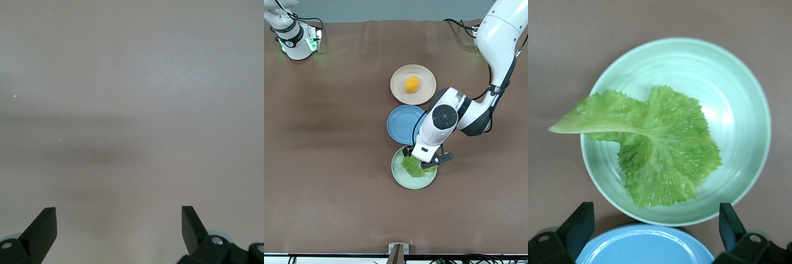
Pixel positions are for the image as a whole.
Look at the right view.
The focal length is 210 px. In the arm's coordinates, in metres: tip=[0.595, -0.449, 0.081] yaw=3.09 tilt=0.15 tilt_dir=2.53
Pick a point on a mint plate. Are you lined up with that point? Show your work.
Mint plate: pixel (739, 88)
Where the gripper would land: (652, 183)
Gap right in the image ≈ 0.095 m
Gap up in the image ≈ 0.097 m
Image right, in the arm's axes = (cos(yaw), sin(yaw)) = (cos(3.09), sin(3.09)) = (-0.999, 0.052)
Image up, in the arm's axes = (-sin(yaw), cos(yaw)) = (-0.052, -0.999)
Move = gap right · image right + gap up · image up = 0.095 · (-0.999, 0.052) + 0.097 · (-0.052, -0.999) = (-0.100, -0.092) m
Target = tip + move = (0.595, -0.449) + (-0.100, -0.092) = (0.495, -0.541) m
Length of the move = √((-0.100)² + (-0.092)²) = 0.136 m
Lined up (within 0.02 m)? 0.136 ≥ 0.02, so no
